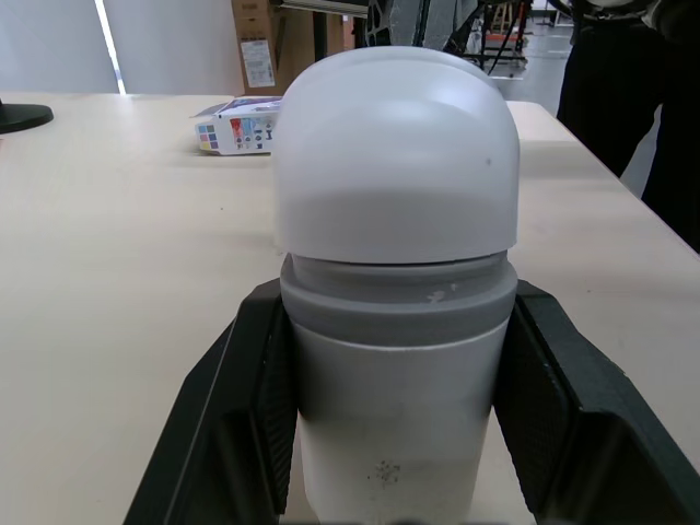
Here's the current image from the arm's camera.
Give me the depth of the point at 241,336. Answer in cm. about 6.9 centimetres
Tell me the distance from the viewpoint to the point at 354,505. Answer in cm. about 8.5 centimetres
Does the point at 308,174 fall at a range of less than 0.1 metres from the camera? yes
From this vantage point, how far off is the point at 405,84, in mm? about 66 millimetres
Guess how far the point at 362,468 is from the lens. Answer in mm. about 79 millimetres
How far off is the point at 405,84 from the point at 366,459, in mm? about 65 millimetres
